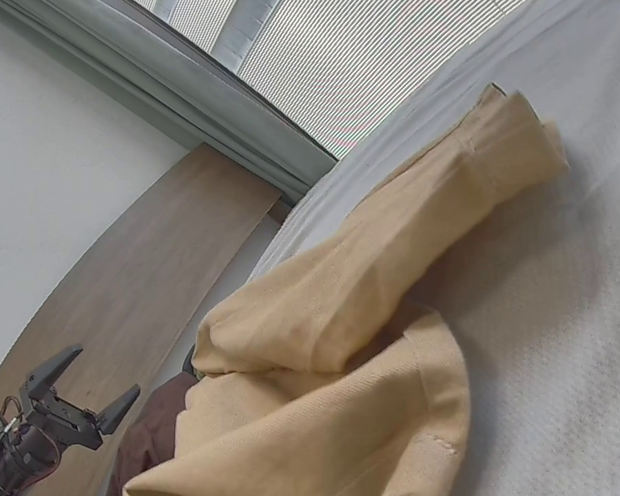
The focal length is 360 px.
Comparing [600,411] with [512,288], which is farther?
[512,288]

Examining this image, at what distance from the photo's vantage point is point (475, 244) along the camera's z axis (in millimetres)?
134

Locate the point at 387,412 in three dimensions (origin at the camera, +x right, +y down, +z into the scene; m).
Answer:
(0.019, 0.042, 0.083)

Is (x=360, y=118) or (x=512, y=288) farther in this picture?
(x=360, y=118)

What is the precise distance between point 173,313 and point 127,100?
949 mm

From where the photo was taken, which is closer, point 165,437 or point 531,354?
point 531,354

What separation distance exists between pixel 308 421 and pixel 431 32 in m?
1.212

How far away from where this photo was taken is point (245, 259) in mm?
1323

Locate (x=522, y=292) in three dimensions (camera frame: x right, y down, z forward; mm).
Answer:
(63, 11, 93)

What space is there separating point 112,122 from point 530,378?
1689mm

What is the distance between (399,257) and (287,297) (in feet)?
0.243

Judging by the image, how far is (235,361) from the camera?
0.811 ft

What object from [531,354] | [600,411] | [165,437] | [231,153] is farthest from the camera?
[231,153]

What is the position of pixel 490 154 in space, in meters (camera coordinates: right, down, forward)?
(0.047, -0.028, 0.090)

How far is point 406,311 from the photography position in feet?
0.378

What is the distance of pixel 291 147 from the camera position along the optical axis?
4.437 feet

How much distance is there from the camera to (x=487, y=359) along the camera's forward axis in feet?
0.293

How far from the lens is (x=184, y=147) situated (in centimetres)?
151.6

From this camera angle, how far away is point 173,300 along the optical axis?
1.114 m

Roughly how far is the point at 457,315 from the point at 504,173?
52mm

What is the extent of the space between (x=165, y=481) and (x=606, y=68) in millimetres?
260

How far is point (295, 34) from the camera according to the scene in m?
1.189

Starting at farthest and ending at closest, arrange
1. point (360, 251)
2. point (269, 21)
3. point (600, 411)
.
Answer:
point (269, 21) → point (360, 251) → point (600, 411)
